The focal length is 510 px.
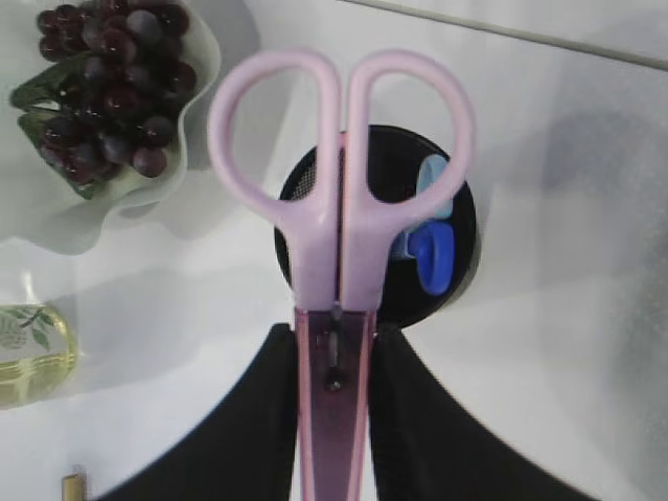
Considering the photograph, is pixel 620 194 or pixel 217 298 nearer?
pixel 620 194

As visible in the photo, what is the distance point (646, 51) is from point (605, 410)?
0.611ft

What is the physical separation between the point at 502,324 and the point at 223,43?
259 millimetres

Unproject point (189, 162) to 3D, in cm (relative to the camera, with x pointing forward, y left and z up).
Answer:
(35.4, 10.0, 6.1)

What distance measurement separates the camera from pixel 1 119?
0.376m

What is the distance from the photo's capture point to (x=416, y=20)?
309 mm

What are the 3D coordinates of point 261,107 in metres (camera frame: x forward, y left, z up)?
(0.339, 0.048, 0.096)

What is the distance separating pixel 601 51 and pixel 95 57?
27.4 cm

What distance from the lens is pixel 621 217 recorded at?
0.868 ft

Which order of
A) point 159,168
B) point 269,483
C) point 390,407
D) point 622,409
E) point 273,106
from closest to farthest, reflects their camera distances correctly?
point 269,483 < point 390,407 < point 622,409 < point 159,168 < point 273,106

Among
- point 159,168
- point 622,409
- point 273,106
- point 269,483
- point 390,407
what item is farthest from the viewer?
point 273,106

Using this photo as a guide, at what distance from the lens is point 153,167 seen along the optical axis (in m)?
0.302

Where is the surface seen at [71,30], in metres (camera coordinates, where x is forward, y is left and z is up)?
(0.342, 0.176, 0.147)

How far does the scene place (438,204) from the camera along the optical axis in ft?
0.352

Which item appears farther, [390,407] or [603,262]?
[603,262]

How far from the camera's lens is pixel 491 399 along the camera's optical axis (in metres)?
0.280

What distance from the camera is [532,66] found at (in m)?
0.285

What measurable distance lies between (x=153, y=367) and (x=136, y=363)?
0.014 m

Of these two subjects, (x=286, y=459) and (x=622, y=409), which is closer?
(x=286, y=459)

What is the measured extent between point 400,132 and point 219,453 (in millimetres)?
155

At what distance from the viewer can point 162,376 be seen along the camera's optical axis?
13.74 inches

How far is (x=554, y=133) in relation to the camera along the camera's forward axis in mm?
278
